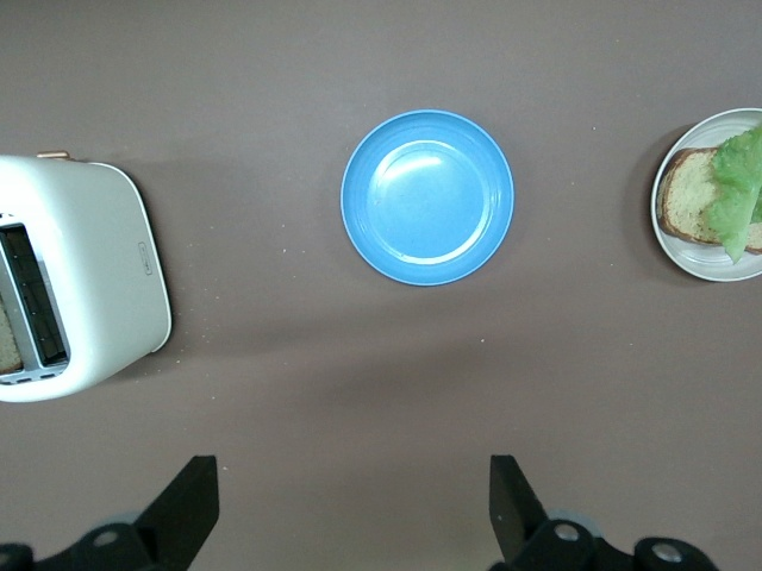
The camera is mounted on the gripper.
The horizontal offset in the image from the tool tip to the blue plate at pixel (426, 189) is 2.3 in right.
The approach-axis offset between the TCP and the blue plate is 15.4 in.
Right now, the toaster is 14.4 in from the gripper tips.
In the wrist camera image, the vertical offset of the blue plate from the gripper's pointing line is 5.8 in up.
